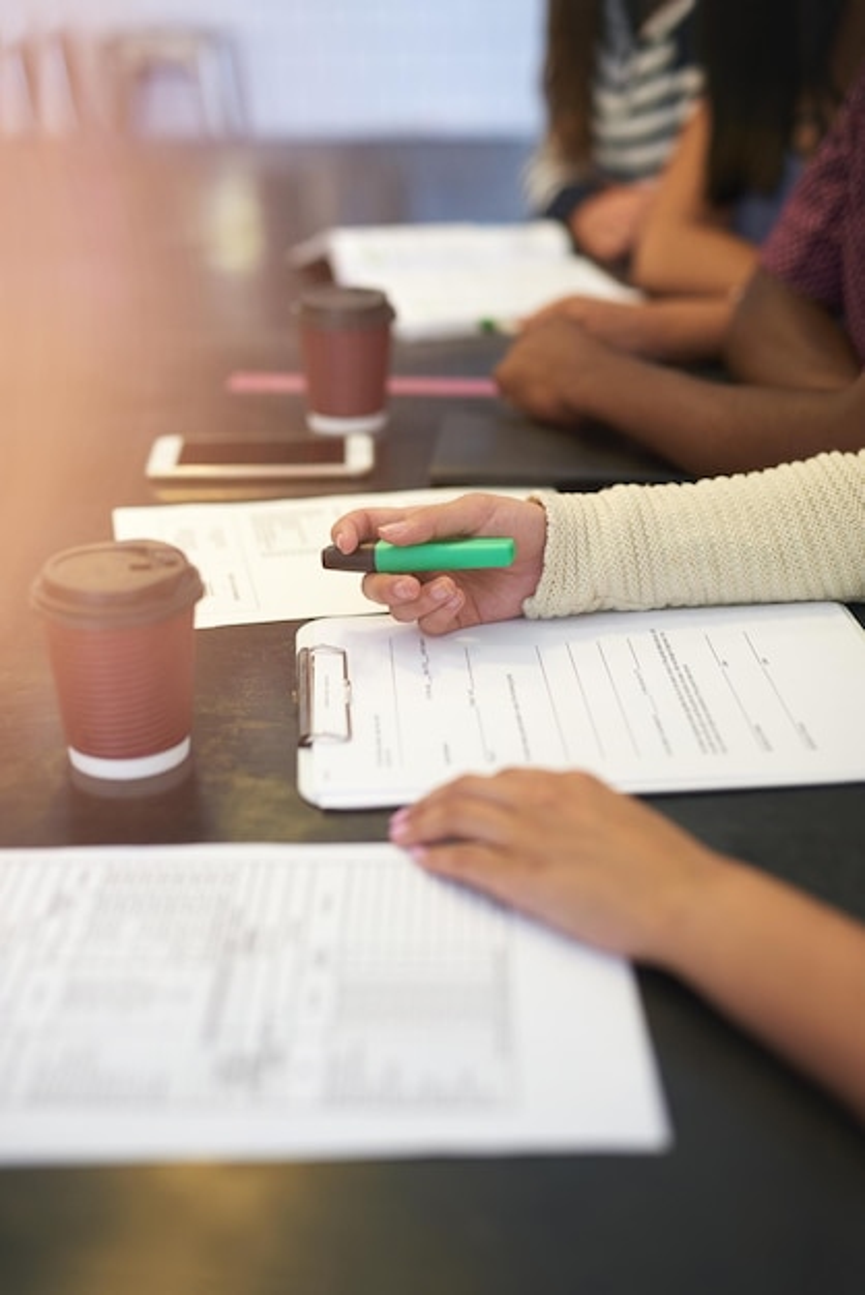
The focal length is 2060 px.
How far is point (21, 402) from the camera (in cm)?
154.4
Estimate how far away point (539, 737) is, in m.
1.048
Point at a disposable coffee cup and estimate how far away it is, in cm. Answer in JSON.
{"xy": [123, 654], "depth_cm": 99.9}
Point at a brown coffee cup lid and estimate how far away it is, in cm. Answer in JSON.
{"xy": [116, 584], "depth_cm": 99.3}
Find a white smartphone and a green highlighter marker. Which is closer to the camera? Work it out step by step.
White smartphone: at (259, 458), depth ≈ 140.6 cm
Green highlighter marker: at (423, 555), depth ≈ 112.4 cm
Comparison: 112.4 < 140.6
Answer: green highlighter marker
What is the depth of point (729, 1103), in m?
0.860
